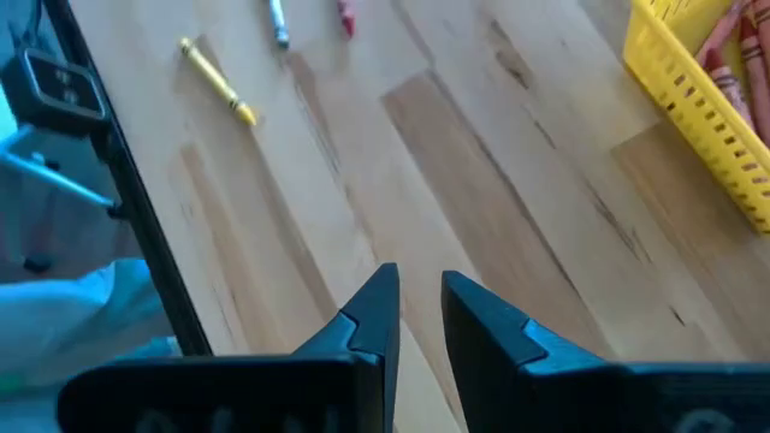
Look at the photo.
Which direction, right or left, would you tug the yellow crayon at (238, 107) to get it farther from the middle of the image?
Left.
If you packed items into a bag while scanning the picture left to right, would the pink-red crayon at (717, 70) go in after the yellow crayon at (238, 107)?
Yes.
